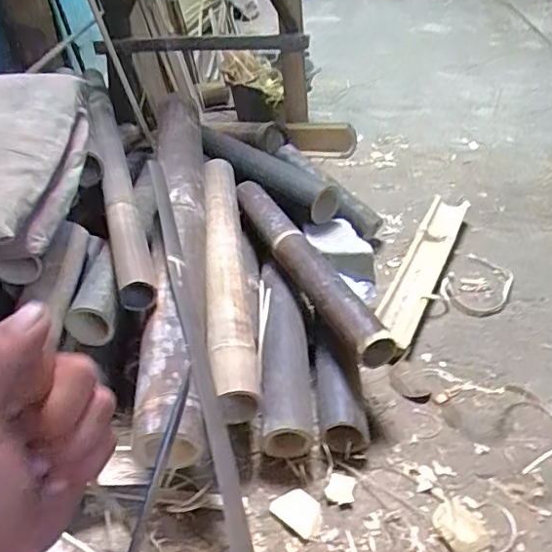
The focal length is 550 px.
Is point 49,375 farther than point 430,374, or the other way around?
point 430,374

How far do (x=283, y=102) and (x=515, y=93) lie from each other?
0.70 metres

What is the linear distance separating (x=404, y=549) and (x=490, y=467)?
0.17m

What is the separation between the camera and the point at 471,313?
0.91 m

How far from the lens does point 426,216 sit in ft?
3.59

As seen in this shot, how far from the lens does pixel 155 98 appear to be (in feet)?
4.35

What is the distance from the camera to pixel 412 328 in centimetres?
87.7

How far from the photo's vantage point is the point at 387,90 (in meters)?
1.55

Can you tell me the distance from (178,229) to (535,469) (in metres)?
0.56

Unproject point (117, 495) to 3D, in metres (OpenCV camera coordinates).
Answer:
(-0.189, 0.262, 0.635)

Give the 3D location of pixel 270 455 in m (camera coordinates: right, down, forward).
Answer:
(-0.007, 0.230, 0.697)

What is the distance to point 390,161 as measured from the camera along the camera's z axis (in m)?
1.33

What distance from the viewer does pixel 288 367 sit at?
756 millimetres

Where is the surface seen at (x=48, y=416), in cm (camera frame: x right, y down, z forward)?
(-10.7, 6.6, 24.9)

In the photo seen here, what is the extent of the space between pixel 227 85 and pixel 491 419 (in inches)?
39.78

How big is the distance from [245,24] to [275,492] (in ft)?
5.62

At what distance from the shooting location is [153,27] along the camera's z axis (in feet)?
5.04

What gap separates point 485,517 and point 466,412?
0.484 feet

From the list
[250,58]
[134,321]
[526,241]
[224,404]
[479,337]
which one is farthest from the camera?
[250,58]

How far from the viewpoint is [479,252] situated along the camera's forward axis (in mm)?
1025

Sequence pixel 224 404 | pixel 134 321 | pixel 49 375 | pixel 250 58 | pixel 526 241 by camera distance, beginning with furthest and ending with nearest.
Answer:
pixel 250 58 → pixel 526 241 → pixel 134 321 → pixel 224 404 → pixel 49 375

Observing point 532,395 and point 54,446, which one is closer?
point 54,446
